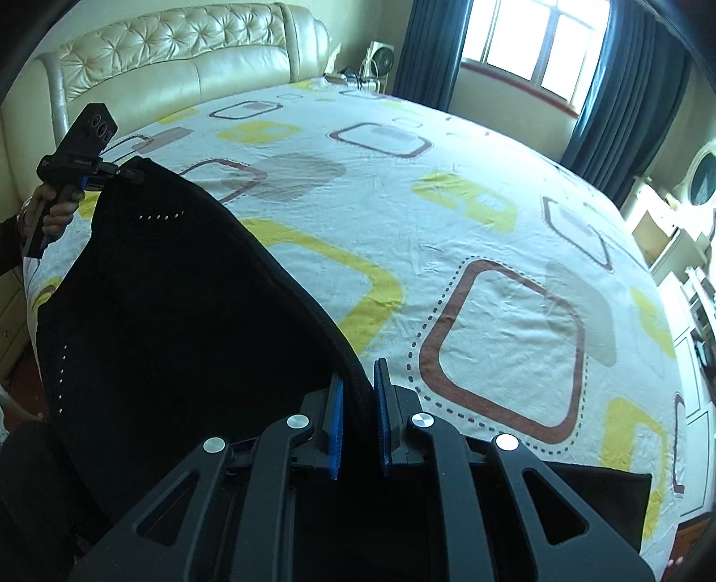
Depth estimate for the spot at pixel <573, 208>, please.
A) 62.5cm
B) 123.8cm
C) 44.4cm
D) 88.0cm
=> A
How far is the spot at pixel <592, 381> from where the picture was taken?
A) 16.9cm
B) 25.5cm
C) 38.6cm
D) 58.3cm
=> B
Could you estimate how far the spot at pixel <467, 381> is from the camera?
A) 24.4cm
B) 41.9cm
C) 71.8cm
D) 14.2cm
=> A
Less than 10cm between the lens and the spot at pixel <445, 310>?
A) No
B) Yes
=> A
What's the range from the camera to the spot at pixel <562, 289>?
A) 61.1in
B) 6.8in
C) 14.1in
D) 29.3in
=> C
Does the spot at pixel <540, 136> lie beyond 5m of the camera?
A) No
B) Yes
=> A
